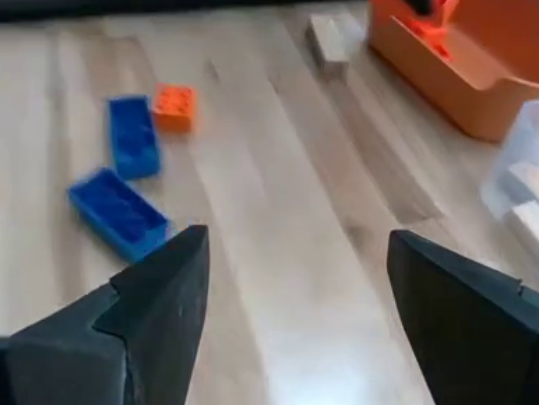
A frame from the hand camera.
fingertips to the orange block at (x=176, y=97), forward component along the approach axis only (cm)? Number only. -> 26.5
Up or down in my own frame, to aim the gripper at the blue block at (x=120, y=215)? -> down
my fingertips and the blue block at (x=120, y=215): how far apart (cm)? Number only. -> 20.6
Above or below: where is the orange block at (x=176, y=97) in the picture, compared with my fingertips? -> above
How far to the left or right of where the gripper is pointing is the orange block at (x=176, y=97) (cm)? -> 7.9 to the left
